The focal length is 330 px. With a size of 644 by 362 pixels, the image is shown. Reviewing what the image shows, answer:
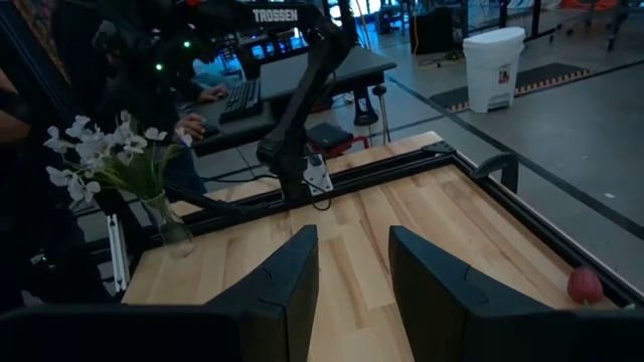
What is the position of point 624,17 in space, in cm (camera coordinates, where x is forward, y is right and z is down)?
(359.7, 331.2, -182.7)

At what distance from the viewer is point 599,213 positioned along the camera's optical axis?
160.9cm

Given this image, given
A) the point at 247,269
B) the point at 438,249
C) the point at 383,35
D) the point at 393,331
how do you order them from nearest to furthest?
the point at 438,249 < the point at 393,331 < the point at 247,269 < the point at 383,35

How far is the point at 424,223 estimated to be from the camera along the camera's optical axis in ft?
1.97

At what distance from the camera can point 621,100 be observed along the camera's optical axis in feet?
8.22

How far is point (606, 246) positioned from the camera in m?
1.44

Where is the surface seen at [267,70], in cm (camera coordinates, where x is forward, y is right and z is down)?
(138.0, -24.4, -47.2)

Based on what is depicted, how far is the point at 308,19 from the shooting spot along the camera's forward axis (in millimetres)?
622

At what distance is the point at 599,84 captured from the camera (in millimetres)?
2794

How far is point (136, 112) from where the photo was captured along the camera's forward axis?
49.1 centimetres

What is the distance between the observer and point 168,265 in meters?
0.66

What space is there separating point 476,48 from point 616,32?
7.267 ft

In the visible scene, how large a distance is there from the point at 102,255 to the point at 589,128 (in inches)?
113.50

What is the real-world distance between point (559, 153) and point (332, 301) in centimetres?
224.2

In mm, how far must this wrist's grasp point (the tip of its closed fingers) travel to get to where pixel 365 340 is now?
382

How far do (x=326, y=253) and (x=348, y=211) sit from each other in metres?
0.12

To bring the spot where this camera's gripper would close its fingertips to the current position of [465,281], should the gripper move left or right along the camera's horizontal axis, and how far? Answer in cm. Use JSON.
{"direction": "right", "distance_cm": 1.8}

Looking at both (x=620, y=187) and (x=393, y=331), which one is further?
(x=620, y=187)

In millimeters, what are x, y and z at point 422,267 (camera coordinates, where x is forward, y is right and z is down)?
(77, 23, 20)

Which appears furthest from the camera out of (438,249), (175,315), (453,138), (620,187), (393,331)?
(453,138)

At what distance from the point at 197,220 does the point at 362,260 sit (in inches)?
16.11

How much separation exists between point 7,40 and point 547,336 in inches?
28.83

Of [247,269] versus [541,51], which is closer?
[247,269]

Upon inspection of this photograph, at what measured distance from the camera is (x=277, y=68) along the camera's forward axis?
4.454 feet

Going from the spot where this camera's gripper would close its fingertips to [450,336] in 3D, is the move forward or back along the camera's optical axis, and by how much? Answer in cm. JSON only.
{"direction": "back", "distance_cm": 4.4}

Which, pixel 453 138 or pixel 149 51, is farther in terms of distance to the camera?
pixel 453 138

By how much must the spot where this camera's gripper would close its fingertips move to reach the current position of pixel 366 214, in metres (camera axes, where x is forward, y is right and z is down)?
(0.552, 0.074, 0.046)
